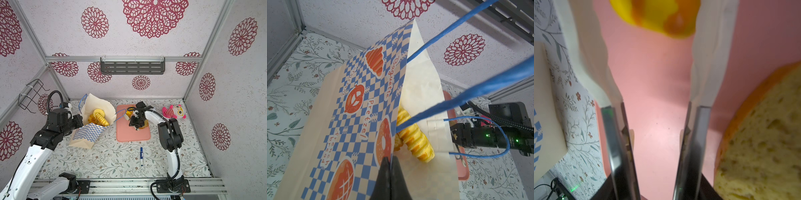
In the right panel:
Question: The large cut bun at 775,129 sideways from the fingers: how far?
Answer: Right by 2.8 in.

